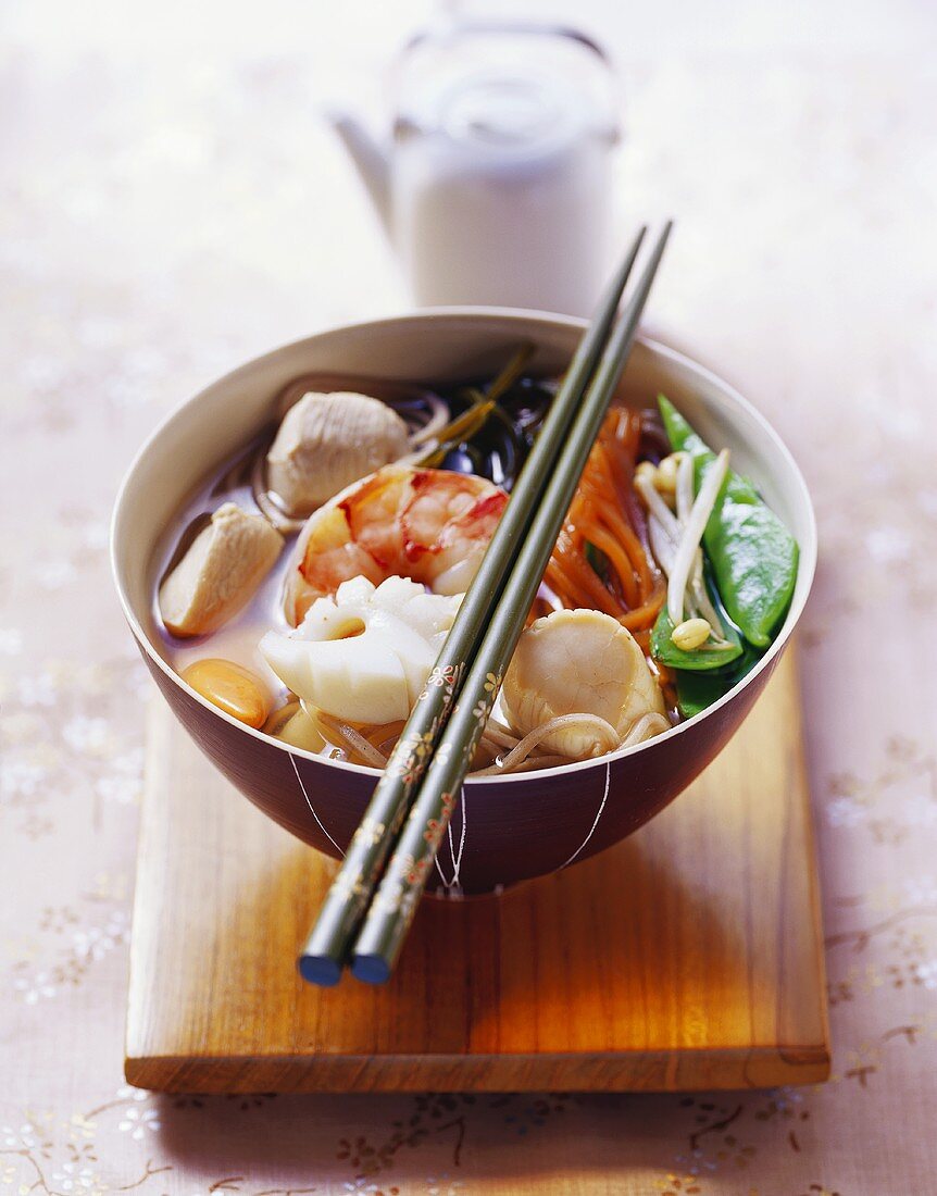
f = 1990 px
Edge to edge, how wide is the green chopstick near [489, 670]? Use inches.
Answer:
0.3 in.
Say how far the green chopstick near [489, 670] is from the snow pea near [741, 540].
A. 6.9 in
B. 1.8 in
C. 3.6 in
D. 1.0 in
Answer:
C.
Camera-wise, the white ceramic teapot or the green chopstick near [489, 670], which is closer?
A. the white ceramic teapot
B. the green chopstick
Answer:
B.
